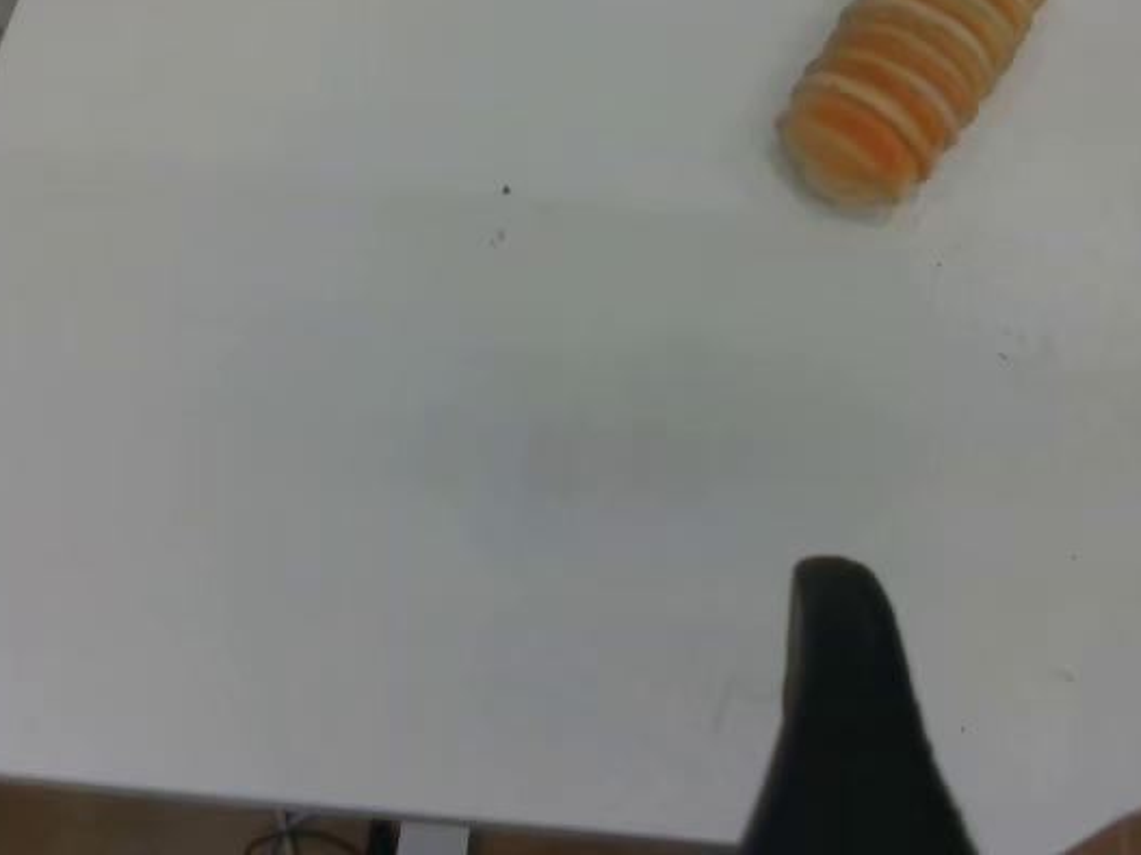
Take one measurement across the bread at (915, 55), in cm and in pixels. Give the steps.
True size ≈ 6.1 cm
Edges: (847, 10), (981, 99)
Apparent size = √((981 − 847)² + (99 − 10)²) = 161 px
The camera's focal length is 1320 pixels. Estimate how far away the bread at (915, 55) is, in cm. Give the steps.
Distance from the camera = focal length × true size ÷ apparent size = 1320 × 6.1 ÷ 161 = 50.0 cm
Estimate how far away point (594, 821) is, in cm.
40.6
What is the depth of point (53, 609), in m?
0.435
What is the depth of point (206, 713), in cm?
42.0
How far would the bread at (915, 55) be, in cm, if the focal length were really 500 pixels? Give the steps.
Distance from the camera = focal length × true size ÷ apparent size = 500 × 6.1 ÷ 161 = 18.9 cm
